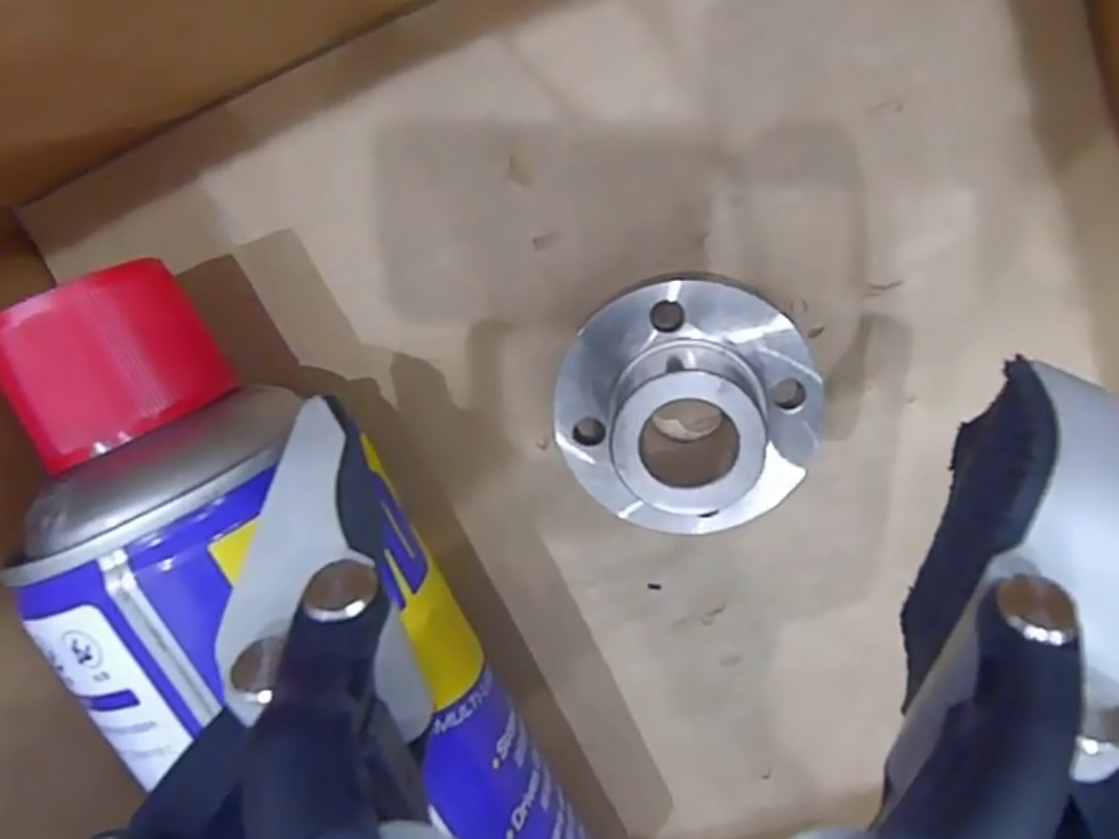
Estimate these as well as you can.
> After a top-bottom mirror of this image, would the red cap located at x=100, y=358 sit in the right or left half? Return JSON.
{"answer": "left"}
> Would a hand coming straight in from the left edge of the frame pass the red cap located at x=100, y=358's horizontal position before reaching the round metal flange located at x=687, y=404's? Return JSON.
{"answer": "yes"}
